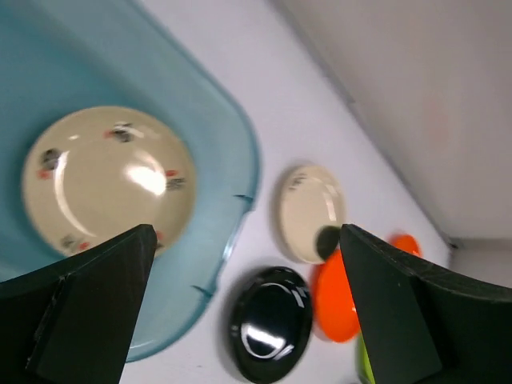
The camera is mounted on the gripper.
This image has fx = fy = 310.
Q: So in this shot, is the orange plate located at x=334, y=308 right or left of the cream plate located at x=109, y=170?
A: right
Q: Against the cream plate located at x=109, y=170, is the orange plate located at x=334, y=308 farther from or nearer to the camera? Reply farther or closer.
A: farther
